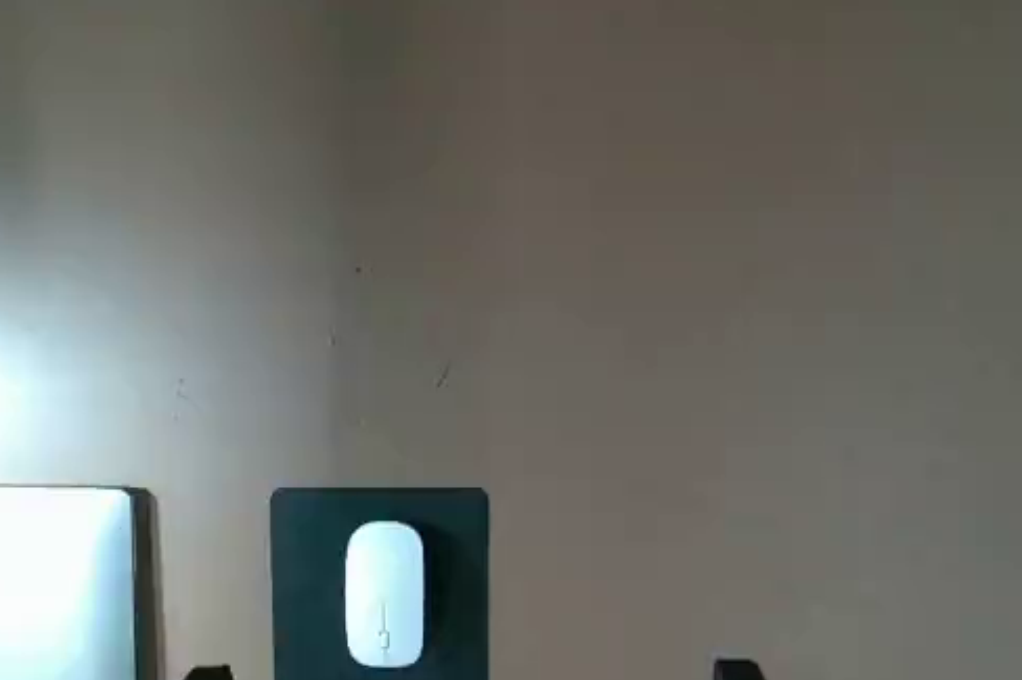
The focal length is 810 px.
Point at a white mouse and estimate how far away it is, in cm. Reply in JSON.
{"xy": [386, 555], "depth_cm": 58.1}
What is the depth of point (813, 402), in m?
0.60
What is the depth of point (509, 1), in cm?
57.6
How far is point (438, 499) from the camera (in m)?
0.60
